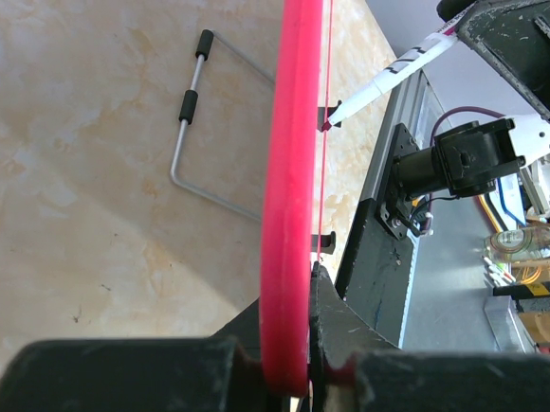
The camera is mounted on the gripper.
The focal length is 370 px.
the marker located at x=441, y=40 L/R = Right
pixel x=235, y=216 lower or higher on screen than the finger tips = Higher
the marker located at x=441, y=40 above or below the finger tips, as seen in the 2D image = Above
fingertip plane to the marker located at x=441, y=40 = 9.4 cm
